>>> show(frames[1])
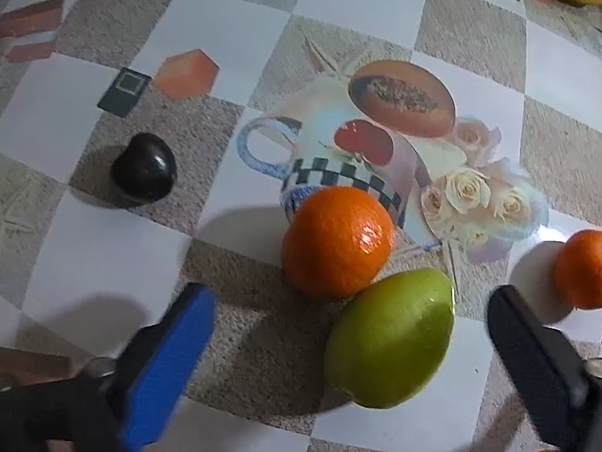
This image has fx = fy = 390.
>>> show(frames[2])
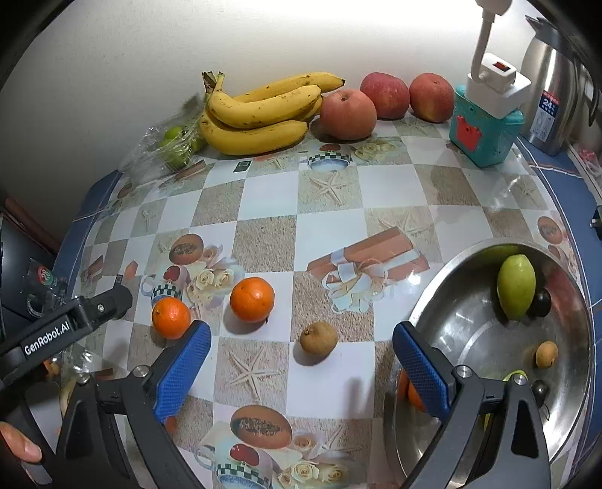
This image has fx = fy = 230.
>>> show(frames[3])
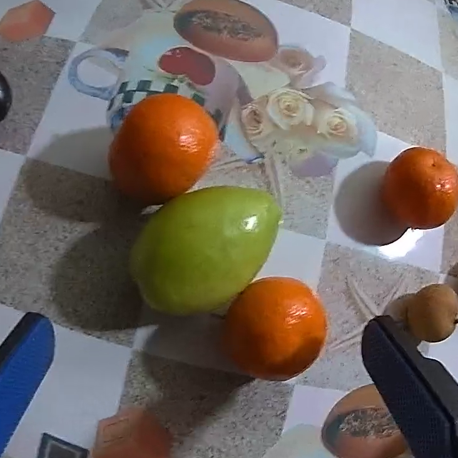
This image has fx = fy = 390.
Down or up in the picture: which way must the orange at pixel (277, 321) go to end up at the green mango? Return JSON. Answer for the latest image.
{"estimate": "up"}
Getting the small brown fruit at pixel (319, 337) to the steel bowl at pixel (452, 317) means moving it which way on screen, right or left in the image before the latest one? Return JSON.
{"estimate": "right"}
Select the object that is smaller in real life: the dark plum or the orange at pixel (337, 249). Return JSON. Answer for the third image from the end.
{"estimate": "dark plum"}
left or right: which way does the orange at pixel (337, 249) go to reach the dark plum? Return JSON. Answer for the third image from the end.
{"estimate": "left"}
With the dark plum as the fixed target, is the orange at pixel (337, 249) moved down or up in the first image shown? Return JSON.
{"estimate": "up"}
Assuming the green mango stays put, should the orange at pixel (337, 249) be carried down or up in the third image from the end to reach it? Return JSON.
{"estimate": "down"}
